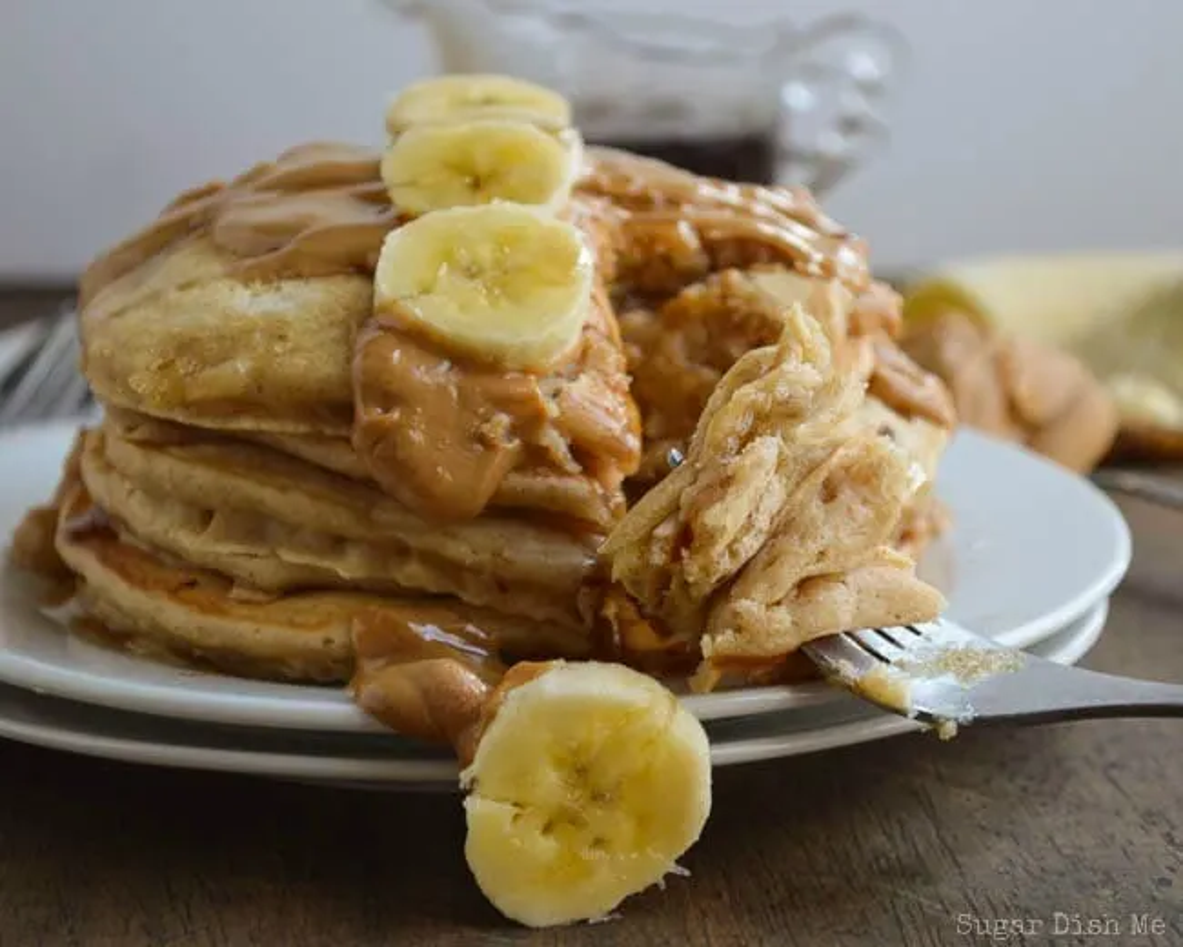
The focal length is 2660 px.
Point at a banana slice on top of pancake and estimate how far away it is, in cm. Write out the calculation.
Location: (488, 283)
Opposite edges: (377, 266), (590, 295)
Apparent span = √((590 - 377)² + (295 - 266)²) = 215 px
Physical span ≈ 3.1 cm
Distance = focal length · physical span / apparent span = 2660 · 3.1 / 215 = 38.4 cm
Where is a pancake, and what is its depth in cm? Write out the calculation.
Location: (337, 363)
Opposite edges: (97, 259), (637, 456)
Apparent span = √((637 - 97)² + (456 - 259)²) = 575 px
Physical span ≈ 8.4 cm
Distance = focal length · physical span / apparent span = 2660 · 8.4 / 575 = 38.9 cm
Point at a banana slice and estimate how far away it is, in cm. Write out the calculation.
Location: (583, 793)
Opposite edges: (503, 913), (656, 682)
Apparent span = √((656 - 503)² + (913 - 682)²) = 277 px
Physical span ≈ 3.6 cm
Distance = focal length · physical span / apparent span = 2660 · 3.6 / 277 = 34.6 cm
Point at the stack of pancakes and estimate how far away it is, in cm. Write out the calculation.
Location: (485, 458)
Opposite edges: (77, 450), (950, 421)
Apparent span = √((950 - 77)² + (450 - 421)²) = 873 px
Physical span ≈ 12.8 cm
Distance = focal length · physical span / apparent span = 2660 · 12.8 / 873 = 39.0 cm
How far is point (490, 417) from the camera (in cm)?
37.4
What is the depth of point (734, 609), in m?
0.358
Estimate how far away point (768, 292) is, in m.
0.421
